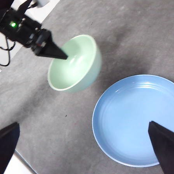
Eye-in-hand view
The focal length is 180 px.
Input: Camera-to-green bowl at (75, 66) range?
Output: 442mm.
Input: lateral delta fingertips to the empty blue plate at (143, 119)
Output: Right by 124mm.
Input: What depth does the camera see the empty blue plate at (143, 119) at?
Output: 368mm.
